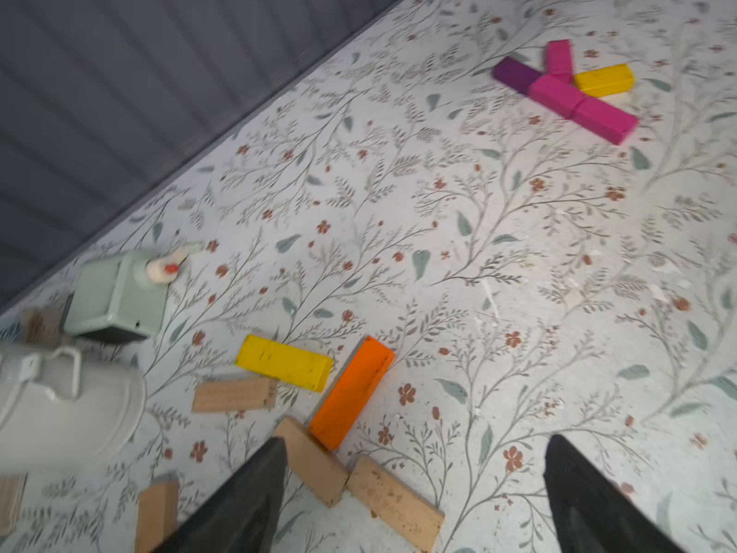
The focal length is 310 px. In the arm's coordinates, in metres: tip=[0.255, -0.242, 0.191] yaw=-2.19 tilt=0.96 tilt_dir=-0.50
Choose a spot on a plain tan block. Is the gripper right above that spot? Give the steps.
Plain tan block: pixel (408, 513)
Going straight down, the gripper lands at: (450, 448)
Offset right in the image: about -0.031 m
Offset up in the image: about -0.039 m
Image right, in the arm's axes = (cos(yaw), sin(yaw)) = (cos(-2.19), sin(-2.19)) = (-0.580, -0.814)
Image up, in the arm's axes = (-sin(yaw), cos(yaw)) = (0.814, -0.580)
Move = offset right * image right + offset up * image up = -0.031 * (-0.580, -0.814) + (-0.039) * (0.814, -0.580) = (-0.014, 0.048) m
Target = tip + move = (0.255, -0.242) + (-0.014, 0.048) = (0.241, -0.194) m
Length of the move = sqrt((-0.014)^2 + 0.048^2) = 0.050 m
Lined up (within 0.02 m)? 0.050 >= 0.02, so no
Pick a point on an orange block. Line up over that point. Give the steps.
Orange block: pixel (335, 419)
Going straight down, the gripper lands at: (450, 448)
Offset right in the image: about -0.093 m
Offset up in the image: about 0.021 m
Image right, in the arm's axes = (cos(yaw), sin(yaw)) = (cos(-2.19), sin(-2.19)) = (-0.580, -0.814)
Image up, in the arm's axes = (-sin(yaw), cos(yaw)) = (0.814, -0.580)
Move = offset right * image right + offset up * image up = -0.093 * (-0.580, -0.814) + 0.021 * (0.814, -0.580) = (0.071, 0.064) m
Target = tip + move = (0.255, -0.242) + (0.071, 0.064) = (0.326, -0.178) m
Length of the move = sqrt(0.071^2 + 0.064^2) = 0.096 m
Lined up before the move (within 0.02 m)? 0.096 >= 0.02, so no
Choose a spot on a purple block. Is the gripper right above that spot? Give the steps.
Purple block: pixel (512, 73)
Going straight down, the gripper lands at: (450, 448)
Offset right in the image: about 0.104 m
Offset up in the image: about 0.383 m
Image right, in the arm's axes = (cos(yaw), sin(yaw)) = (cos(-2.19), sin(-2.19)) = (-0.580, -0.814)
Image up, in the arm's axes = (-sin(yaw), cos(yaw)) = (0.814, -0.580)
Move = offset right * image right + offset up * image up = 0.104 * (-0.580, -0.814) + 0.383 * (0.814, -0.580) = (0.251, -0.307) m
Target = tip + move = (0.255, -0.242) + (0.251, -0.307) = (0.506, -0.549) m
Length of the move = sqrt(0.251^2 + (-0.307)^2) = 0.397 m
Lined up (within 0.02 m)? 0.397 >= 0.02, so no
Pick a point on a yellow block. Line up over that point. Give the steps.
Yellow block: pixel (301, 367)
Going straight down, the gripper lands at: (450, 448)
Offset right in the image: about -0.130 m
Offset up in the image: about 0.062 m
Image right, in the arm's axes = (cos(yaw), sin(yaw)) = (cos(-2.19), sin(-2.19)) = (-0.580, -0.814)
Image up, in the arm's axes = (-sin(yaw), cos(yaw)) = (0.814, -0.580)
Move = offset right * image right + offset up * image up = -0.130 * (-0.580, -0.814) + 0.062 * (0.814, -0.580) = (0.126, 0.070) m
Target = tip + move = (0.255, -0.242) + (0.126, 0.070) = (0.381, -0.172) m
Length of the move = sqrt(0.126^2 + 0.070^2) = 0.144 m
Lined up before the move (within 0.02 m)? 0.144 >= 0.02, so no
